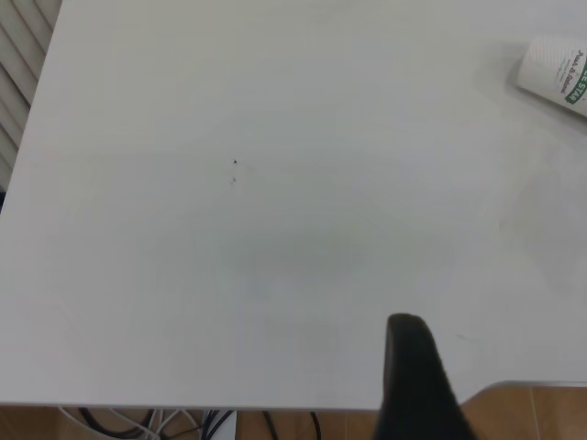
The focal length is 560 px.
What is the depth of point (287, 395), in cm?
46.4
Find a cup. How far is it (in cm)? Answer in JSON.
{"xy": [555, 74], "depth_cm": 51.8}
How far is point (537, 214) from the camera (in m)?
0.529
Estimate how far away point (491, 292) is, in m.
0.497
